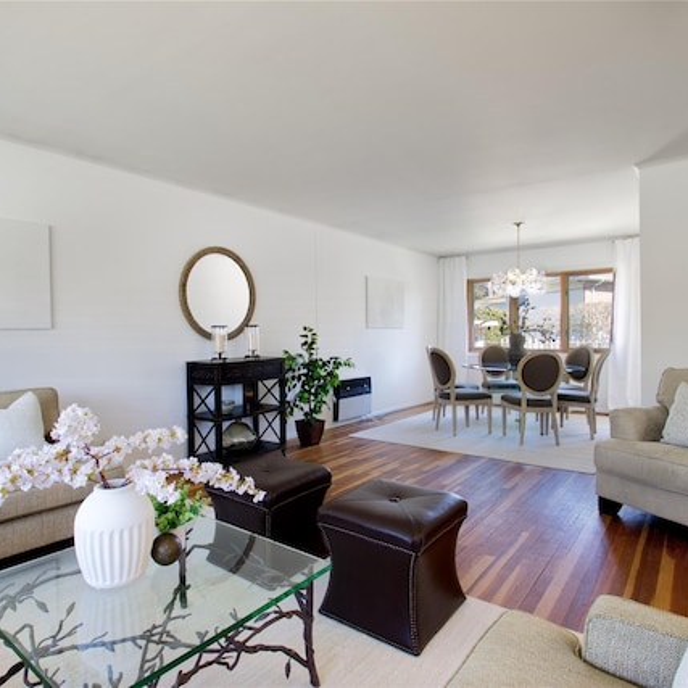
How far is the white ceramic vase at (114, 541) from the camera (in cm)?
140.2
